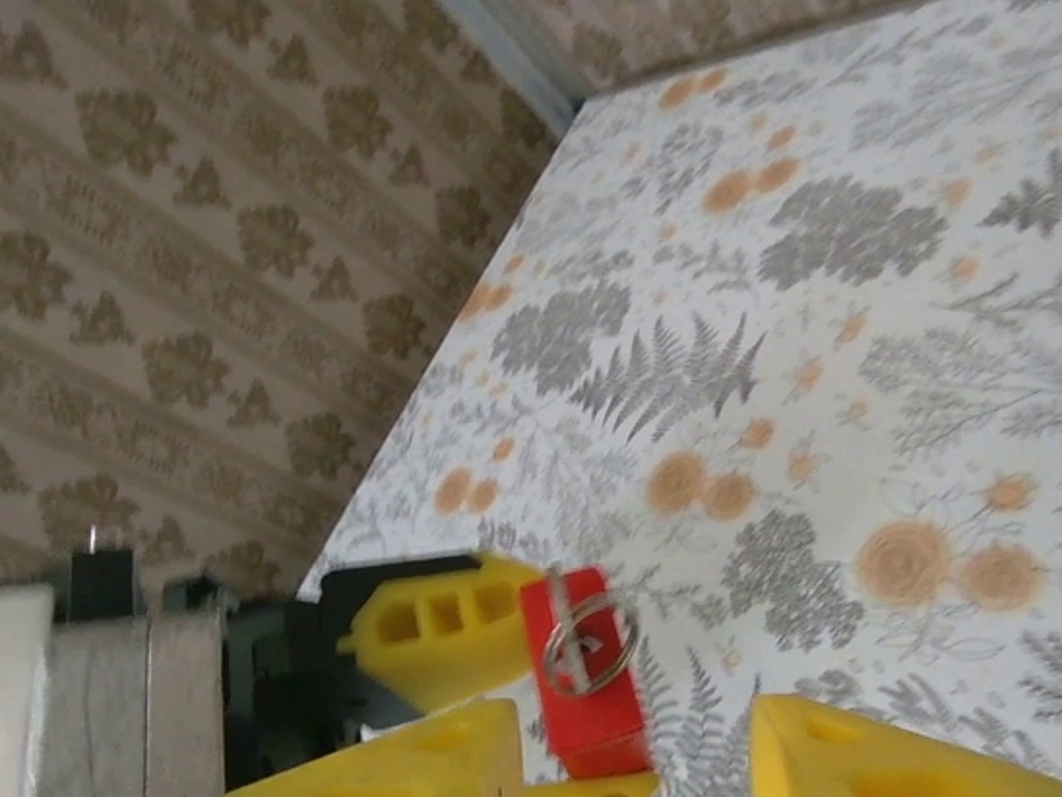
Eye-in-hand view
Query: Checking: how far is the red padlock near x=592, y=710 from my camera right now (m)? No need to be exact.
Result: 0.16 m, roughly.
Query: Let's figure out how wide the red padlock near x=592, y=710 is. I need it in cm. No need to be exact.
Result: About 2 cm, judging by the image.
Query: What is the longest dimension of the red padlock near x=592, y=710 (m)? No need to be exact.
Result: Around 0.04 m long.
